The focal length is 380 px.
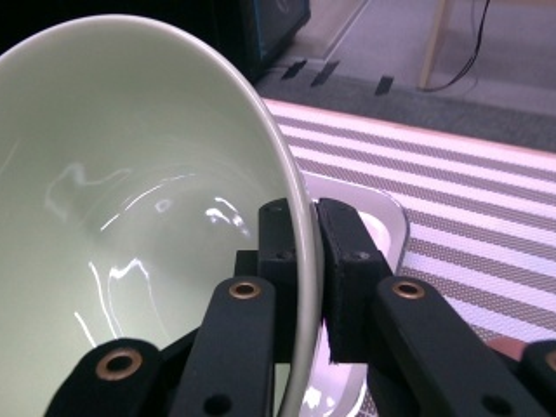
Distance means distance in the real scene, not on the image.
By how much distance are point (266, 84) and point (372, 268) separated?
5.029ft

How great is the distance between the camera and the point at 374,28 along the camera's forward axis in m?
1.75

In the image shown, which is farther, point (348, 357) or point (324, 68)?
point (324, 68)

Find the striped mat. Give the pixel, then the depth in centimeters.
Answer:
[515,209], 24.4 centimeters

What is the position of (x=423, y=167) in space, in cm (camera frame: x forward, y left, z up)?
(27.5, -10.5, 3.0)

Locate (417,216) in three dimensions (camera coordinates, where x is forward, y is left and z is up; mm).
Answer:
(247, -91, -5)

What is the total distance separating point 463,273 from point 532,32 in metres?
1.87

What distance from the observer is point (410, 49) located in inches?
63.00

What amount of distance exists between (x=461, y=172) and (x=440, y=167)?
0.047 feet

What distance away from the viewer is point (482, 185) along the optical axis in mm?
260

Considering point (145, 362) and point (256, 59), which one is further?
point (256, 59)

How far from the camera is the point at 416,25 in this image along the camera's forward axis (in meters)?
1.74

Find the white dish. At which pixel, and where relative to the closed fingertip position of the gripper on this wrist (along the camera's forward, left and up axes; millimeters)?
(379, 228), offset (126, -56, -6)

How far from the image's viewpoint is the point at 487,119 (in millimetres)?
1267

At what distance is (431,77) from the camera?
4.761ft

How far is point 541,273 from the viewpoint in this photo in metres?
0.21

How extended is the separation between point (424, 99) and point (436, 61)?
0.883ft

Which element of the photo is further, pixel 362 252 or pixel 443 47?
pixel 443 47

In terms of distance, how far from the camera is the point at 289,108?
13.35 inches
